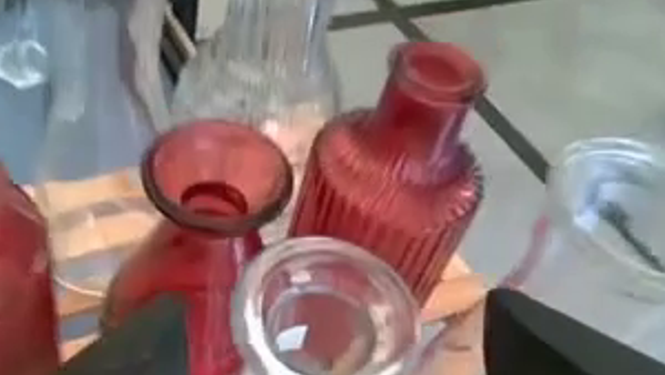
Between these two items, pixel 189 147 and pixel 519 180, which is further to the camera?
pixel 519 180

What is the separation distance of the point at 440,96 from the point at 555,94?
212.1cm

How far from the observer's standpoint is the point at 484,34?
2374 mm

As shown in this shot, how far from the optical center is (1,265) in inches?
5.90

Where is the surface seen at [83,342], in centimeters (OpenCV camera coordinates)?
(-9.5, 5.9, 26.6)

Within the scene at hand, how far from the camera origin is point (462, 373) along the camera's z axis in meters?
0.298

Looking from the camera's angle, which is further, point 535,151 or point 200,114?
point 535,151

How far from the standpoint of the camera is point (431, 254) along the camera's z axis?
0.240 metres

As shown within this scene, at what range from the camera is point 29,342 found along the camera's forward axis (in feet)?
0.550

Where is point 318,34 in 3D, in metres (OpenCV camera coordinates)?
(-0.006, -0.054, 0.258)

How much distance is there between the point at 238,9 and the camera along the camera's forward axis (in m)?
0.255

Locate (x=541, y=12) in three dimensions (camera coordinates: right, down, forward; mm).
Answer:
(699, -590, 2552)

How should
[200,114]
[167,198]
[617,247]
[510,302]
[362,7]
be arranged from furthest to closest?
[362,7] > [200,114] > [167,198] > [617,247] > [510,302]

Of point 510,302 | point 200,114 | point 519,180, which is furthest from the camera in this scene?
point 519,180

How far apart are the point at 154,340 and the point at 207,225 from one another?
10.3 cm

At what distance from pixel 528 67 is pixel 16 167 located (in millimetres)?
1979

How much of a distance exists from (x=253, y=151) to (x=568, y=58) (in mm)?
2329

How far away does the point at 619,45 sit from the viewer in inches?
98.63

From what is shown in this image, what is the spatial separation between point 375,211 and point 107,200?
0.137 m

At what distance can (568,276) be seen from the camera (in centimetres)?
17.6

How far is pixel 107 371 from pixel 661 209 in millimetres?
141

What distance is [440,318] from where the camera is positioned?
0.318m

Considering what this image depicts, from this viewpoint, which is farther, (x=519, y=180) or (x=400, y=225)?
(x=519, y=180)
